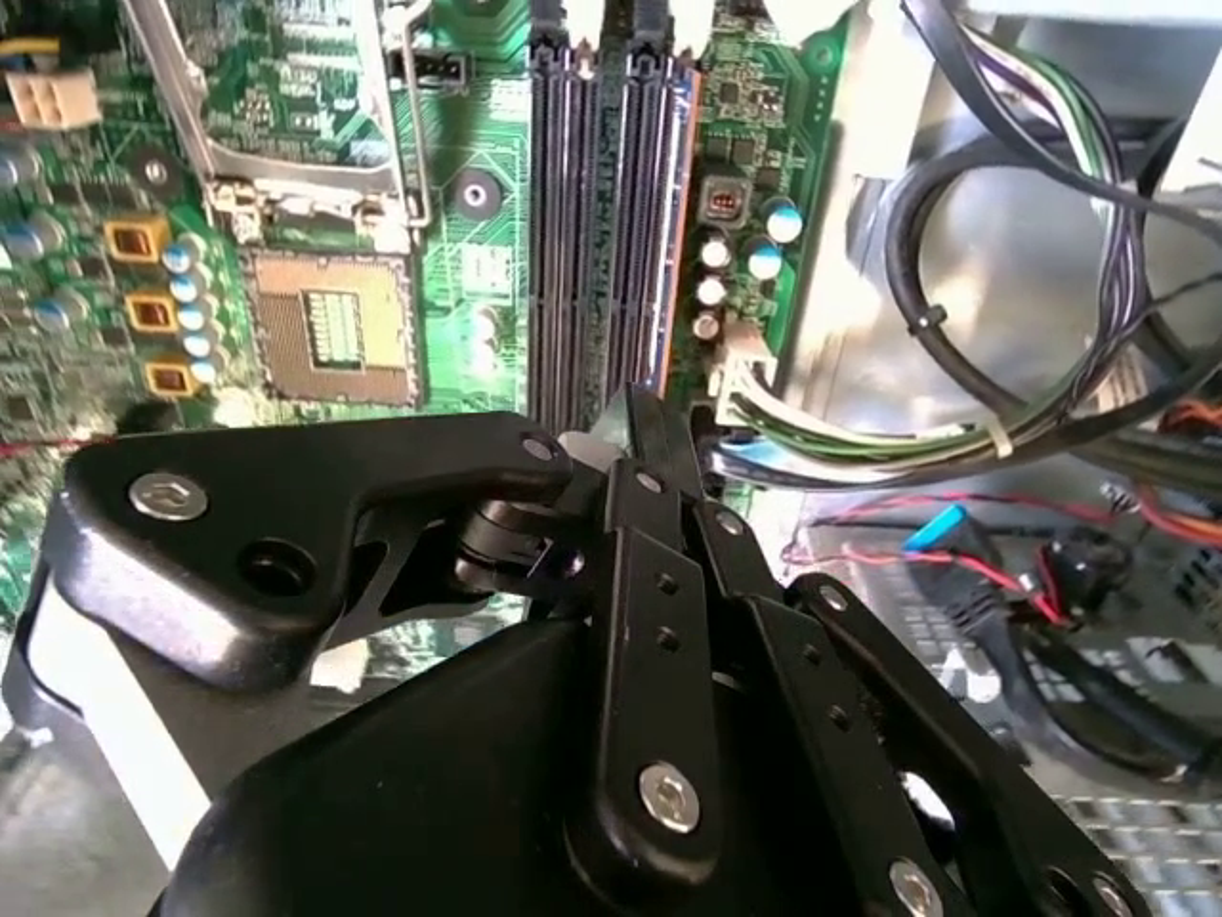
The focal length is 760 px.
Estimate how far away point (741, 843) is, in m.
0.070
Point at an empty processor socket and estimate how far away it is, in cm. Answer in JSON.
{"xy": [329, 325], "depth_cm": 19.7}
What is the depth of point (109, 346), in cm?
20.2
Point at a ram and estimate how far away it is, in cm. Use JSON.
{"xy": [634, 230], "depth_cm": 17.8}
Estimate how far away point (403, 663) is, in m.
0.265
